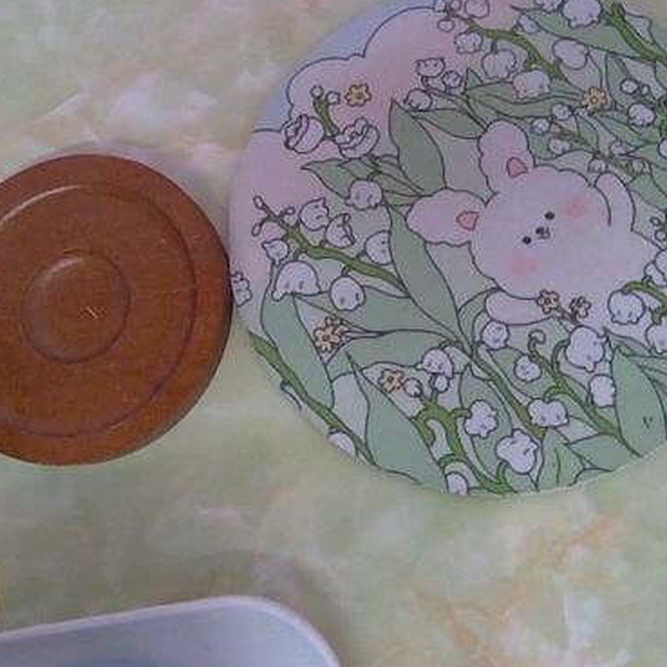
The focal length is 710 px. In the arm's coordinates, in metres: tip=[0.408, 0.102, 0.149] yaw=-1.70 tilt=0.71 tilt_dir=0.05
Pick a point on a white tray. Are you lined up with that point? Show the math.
White tray: at (248, 651)
Spot straight below the gripper: (406, 504)
Error right in the image ≈ -0.049 m
Error up in the image ≈ -0.042 m
Image right, in the arm's axes = (cos(yaw), sin(yaw)) = (cos(-1.70), sin(-1.70)) = (-0.129, -0.992)
Image up, in the arm's axes = (-sin(yaw), cos(yaw)) = (0.992, -0.129)
Move = error right · image right + error up · image up = -0.049 · (-0.129, -0.992) + (-0.042) · (0.992, -0.129) = (-0.035, 0.054) m
New position = tip + move = (0.408, 0.102) + (-0.035, 0.054) = (0.373, 0.156) m
Length of the move = √((-0.035)² + 0.054²) = 0.064 m
Lined up (within 0.02 m)? 0.064 ≥ 0.02, so no
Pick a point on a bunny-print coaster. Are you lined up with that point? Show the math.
Bunny-print coaster: at (507, 226)
Spot straight below the gripper: (406, 504)
Error right in the image ≈ 0.038 m
Error up in the image ≈ 0.088 m
Image right, in the arm's axes = (cos(yaw), sin(yaw)) = (cos(-1.70), sin(-1.70)) = (-0.129, -0.992)
Image up, in the arm's axes = (-sin(yaw), cos(yaw)) = (0.992, -0.129)
Move = error right · image right + error up · image up = 0.038 · (-0.129, -0.992) + 0.088 · (0.992, -0.129) = (0.082, -0.049) m
New position = tip + move = (0.408, 0.102) + (0.082, -0.049) = (0.490, 0.053) m
Length of the move = √(0.082² + (-0.049)²) = 0.096 m
Lined up (within 0.02 m)? 0.096 ≥ 0.02, so no
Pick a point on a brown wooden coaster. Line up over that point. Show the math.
Brown wooden coaster: at (80, 295)
Spot straight below the gripper: (406, 504)
Error right in the image ≈ -0.109 m
Error up in the image ≈ 0.072 m
Image right, in the arm's axes = (cos(yaw), sin(yaw)) = (cos(-1.70), sin(-1.70)) = (-0.129, -0.992)
Image up, in the arm's axes = (-sin(yaw), cos(yaw)) = (0.992, -0.129)
Move = error right · image right + error up · image up = -0.109 · (-0.129, -0.992) + 0.072 · (0.992, -0.129) = (0.085, 0.099) m
New position = tip + move = (0.408, 0.102) + (0.085, 0.099) = (0.493, 0.201) m
Length of the move = √(0.085² + 0.099²) = 0.130 m
Lined up before the move (within 0.02 m)? 0.130 ≥ 0.02, so no
